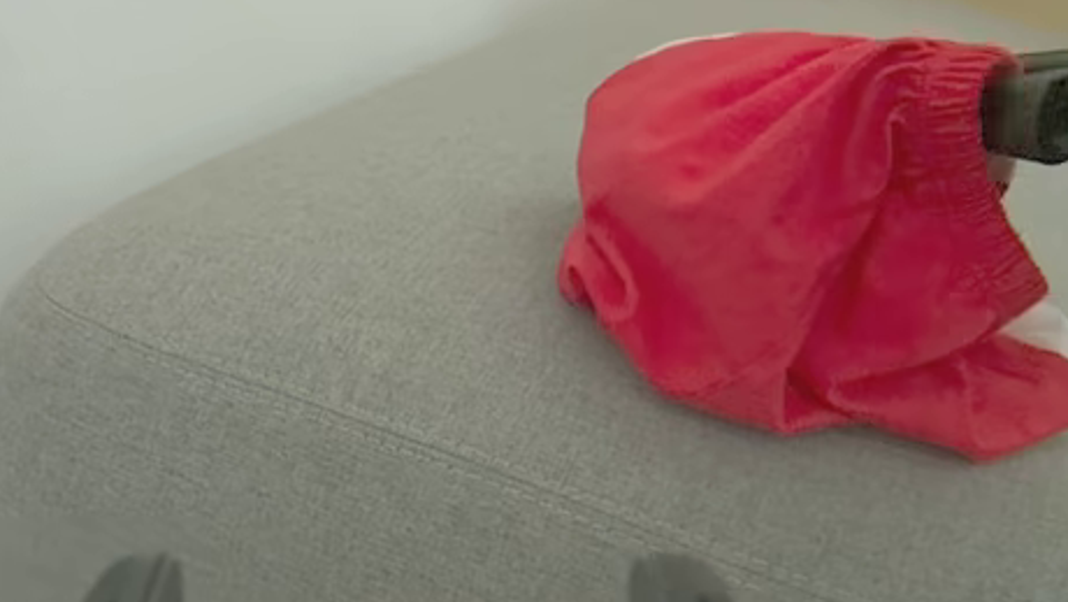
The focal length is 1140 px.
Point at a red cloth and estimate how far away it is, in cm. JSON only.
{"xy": [806, 277], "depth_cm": 36.1}
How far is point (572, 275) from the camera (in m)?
0.422
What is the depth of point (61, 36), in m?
0.574
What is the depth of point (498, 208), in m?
0.499
